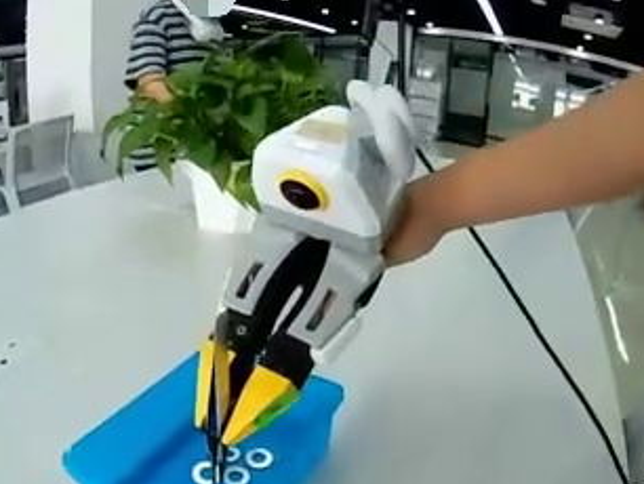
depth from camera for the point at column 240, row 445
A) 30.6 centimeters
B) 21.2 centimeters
A
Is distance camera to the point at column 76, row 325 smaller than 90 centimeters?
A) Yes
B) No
A
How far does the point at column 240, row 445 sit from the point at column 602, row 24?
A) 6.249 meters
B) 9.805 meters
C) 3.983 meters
A
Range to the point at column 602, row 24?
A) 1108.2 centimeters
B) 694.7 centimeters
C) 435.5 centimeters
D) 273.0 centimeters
C
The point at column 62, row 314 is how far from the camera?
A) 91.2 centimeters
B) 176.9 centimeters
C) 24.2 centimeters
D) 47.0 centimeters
D
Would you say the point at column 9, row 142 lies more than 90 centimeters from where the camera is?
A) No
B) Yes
B
